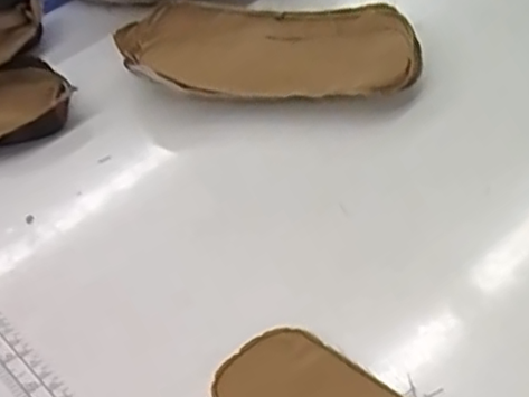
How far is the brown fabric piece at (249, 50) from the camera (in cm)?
50.6
